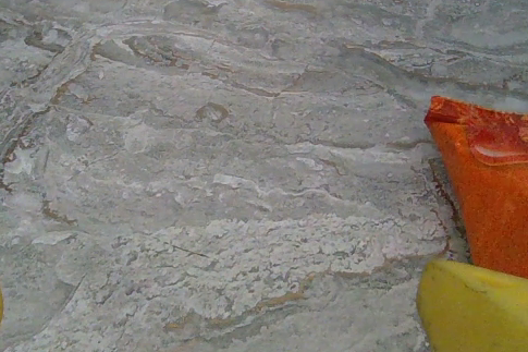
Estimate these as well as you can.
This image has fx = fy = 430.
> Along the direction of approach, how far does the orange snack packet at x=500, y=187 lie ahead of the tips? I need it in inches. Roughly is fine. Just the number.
2
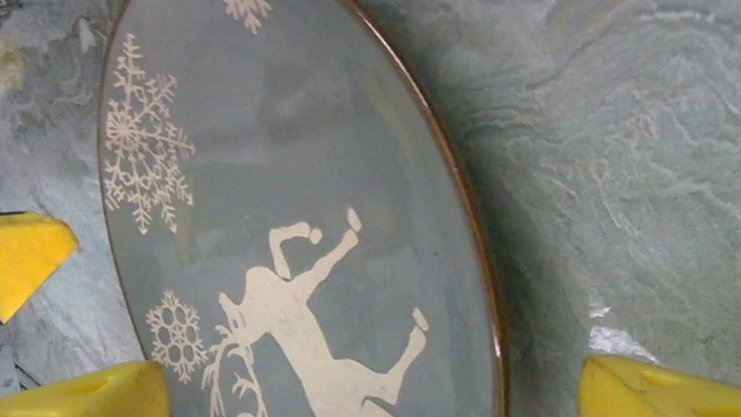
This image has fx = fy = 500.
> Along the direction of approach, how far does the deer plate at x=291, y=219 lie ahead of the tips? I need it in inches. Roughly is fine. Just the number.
3
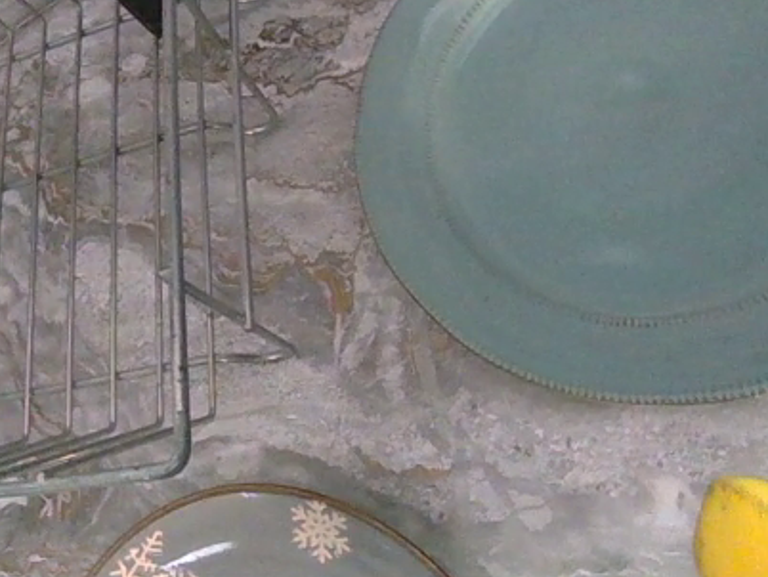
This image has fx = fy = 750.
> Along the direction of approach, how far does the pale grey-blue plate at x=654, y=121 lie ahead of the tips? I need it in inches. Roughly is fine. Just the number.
8
